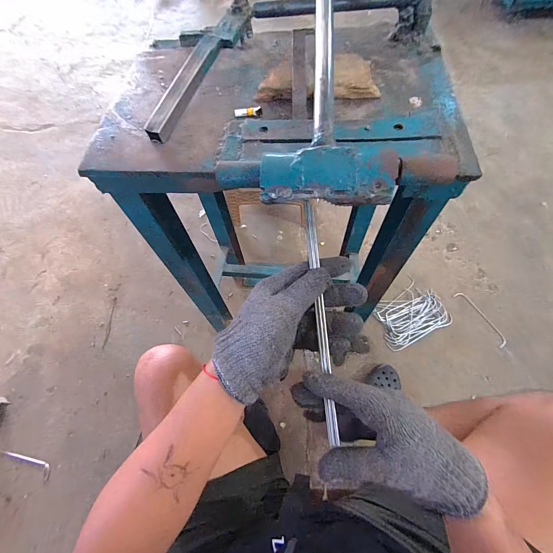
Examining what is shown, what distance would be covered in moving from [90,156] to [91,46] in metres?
2.183

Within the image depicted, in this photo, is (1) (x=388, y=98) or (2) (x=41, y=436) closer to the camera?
(1) (x=388, y=98)

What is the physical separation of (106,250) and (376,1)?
1.142 m

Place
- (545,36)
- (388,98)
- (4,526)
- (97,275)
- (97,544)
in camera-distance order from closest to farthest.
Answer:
(97,544) < (388,98) < (4,526) < (97,275) < (545,36)

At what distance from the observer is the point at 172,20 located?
6.029 ft

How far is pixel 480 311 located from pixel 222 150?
979 mm

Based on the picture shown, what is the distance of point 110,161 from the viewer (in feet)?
1.059

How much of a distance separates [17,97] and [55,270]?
3.780 ft

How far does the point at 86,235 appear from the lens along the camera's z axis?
46.88 inches

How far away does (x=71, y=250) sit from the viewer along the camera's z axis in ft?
3.828

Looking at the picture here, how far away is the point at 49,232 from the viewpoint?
118.7 cm

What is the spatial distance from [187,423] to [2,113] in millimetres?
2054

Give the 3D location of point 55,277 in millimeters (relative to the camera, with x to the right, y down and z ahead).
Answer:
(-864, 6, 1093)

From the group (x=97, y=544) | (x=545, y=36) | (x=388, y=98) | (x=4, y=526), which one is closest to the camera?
(x=97, y=544)

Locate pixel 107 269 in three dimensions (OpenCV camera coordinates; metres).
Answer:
(-0.661, -0.028, 1.098)

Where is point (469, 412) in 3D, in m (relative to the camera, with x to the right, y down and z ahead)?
(0.317, 0.225, 0.483)

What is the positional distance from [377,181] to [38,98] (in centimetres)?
207.1

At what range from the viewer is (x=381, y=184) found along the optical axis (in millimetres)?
247

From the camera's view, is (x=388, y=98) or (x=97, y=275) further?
(x=97, y=275)

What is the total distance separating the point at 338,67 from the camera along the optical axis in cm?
35.4

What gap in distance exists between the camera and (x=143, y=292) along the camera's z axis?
1031 mm

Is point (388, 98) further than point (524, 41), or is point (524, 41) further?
point (524, 41)

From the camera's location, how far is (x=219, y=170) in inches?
10.91
